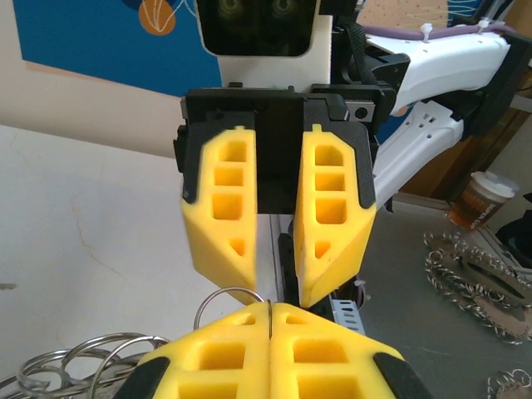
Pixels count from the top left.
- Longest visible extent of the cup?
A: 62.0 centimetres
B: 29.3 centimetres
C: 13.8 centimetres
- C
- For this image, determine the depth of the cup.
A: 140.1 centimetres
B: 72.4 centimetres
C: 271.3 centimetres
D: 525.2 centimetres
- B
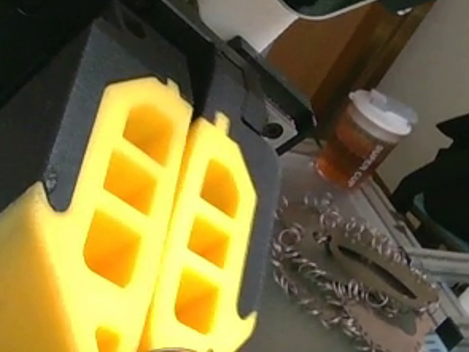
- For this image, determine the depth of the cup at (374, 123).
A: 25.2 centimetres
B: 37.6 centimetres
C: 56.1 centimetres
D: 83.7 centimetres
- D
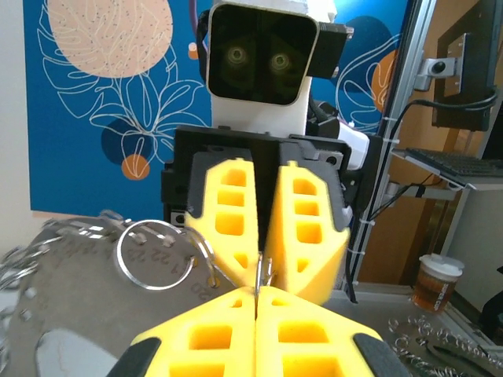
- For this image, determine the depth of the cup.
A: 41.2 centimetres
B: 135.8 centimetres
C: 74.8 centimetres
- C
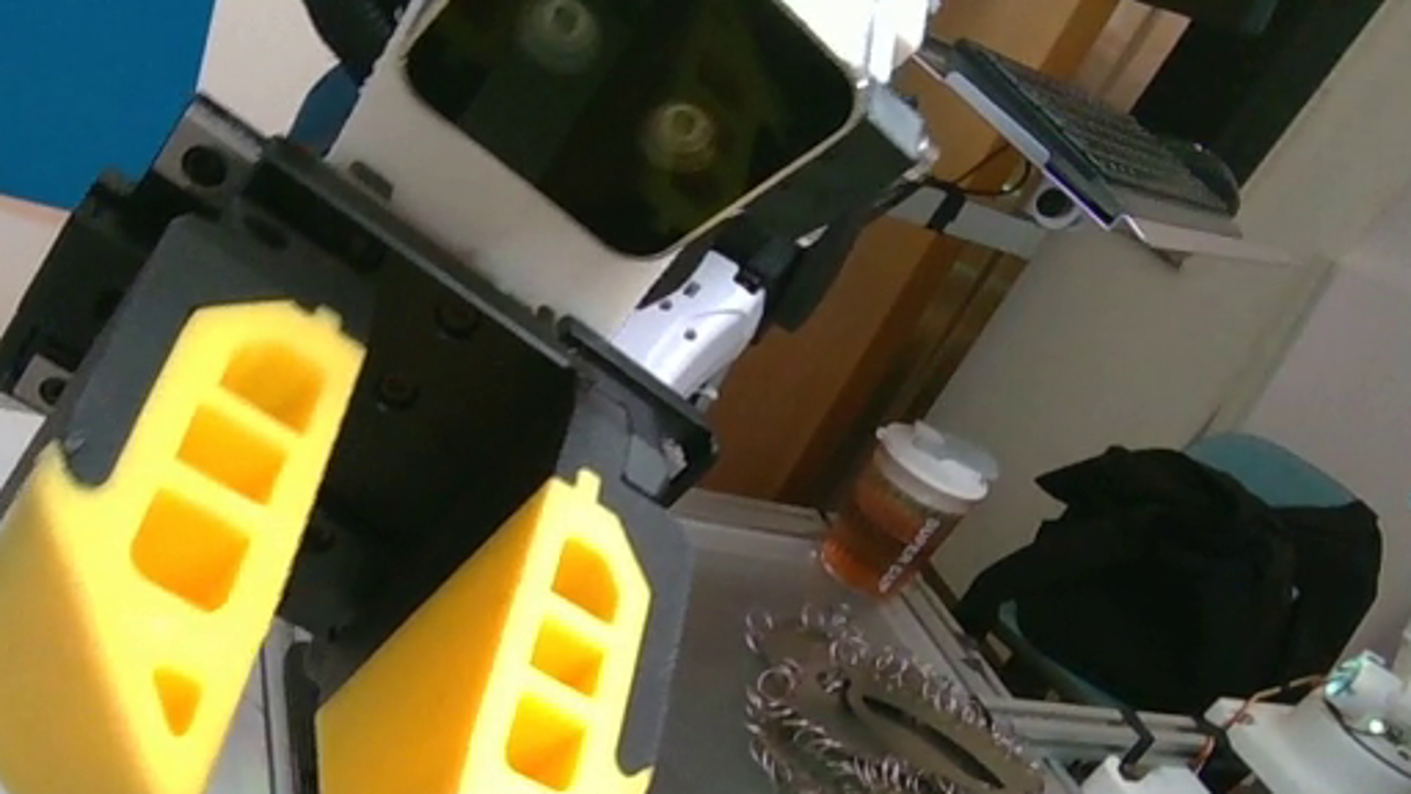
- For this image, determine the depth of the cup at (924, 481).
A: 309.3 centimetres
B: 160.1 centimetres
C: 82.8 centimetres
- C
